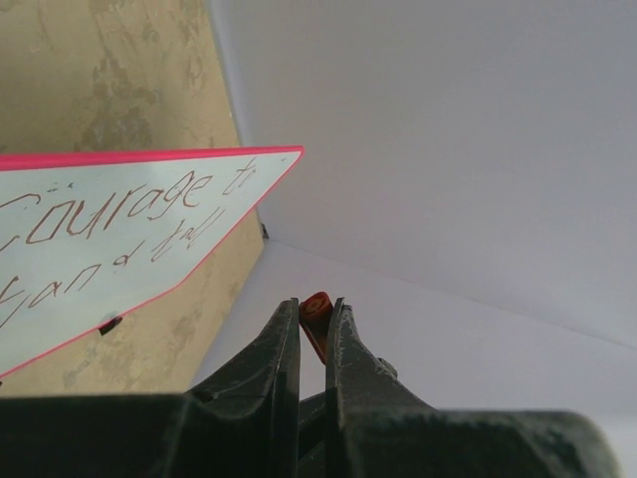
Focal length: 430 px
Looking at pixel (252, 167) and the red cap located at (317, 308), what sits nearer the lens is the red cap located at (317, 308).
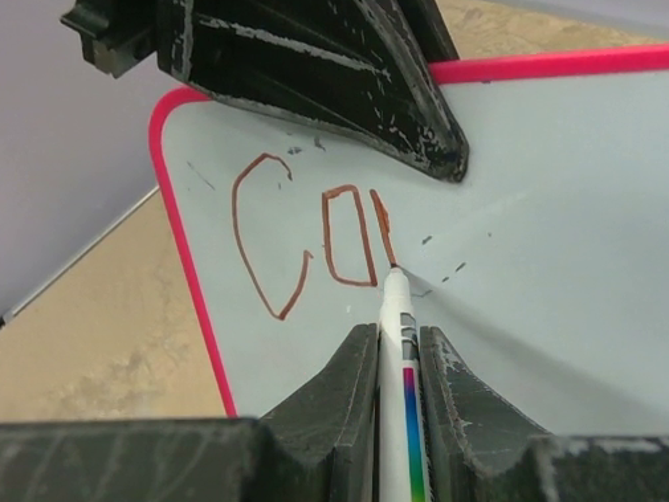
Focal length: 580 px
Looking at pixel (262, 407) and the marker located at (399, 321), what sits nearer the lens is the marker located at (399, 321).
